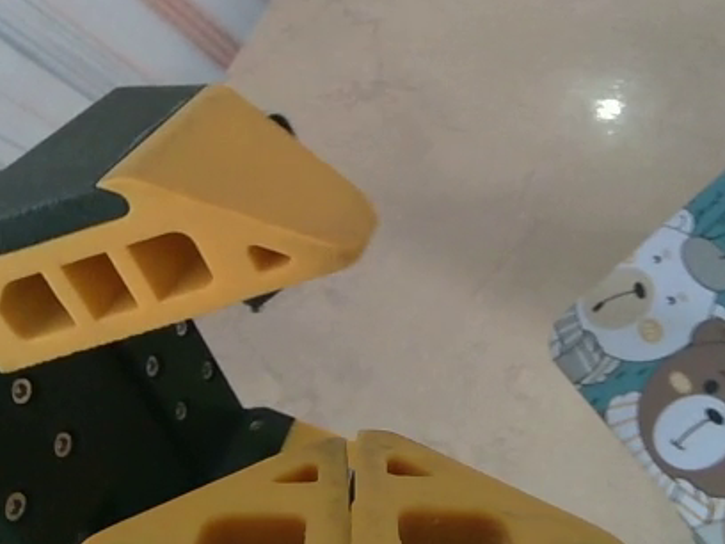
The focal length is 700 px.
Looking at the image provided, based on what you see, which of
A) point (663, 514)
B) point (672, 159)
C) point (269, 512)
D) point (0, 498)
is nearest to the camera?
point (269, 512)

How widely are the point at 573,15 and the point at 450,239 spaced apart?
0.537 feet

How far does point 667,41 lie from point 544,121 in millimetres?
79

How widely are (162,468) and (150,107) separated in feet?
0.318

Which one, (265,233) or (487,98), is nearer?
(265,233)

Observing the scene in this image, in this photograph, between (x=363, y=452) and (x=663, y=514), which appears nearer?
(x=363, y=452)

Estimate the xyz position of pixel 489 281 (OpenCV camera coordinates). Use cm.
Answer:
(7.0, 0.5, 39.0)

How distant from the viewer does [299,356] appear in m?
0.453

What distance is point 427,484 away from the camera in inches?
3.11

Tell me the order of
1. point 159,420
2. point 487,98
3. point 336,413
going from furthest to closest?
point 487,98, point 336,413, point 159,420

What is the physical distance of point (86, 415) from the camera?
0.153 meters

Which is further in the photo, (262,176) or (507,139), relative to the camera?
(507,139)

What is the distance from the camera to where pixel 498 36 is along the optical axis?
0.462m

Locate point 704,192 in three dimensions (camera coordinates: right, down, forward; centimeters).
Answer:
(12.8, -3.0, 26.1)

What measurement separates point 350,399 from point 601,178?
0.615 ft

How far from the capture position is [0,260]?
0.325 ft

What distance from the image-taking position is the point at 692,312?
0.248 m

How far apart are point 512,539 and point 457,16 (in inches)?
18.76

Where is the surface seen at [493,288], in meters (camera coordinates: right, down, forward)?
(0.072, 0.009, 0.387)

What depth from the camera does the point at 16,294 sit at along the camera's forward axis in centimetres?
10.7

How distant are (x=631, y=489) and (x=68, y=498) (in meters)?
0.242

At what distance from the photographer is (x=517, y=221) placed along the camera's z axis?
15.54 inches

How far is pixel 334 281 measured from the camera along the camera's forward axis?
18.10 inches
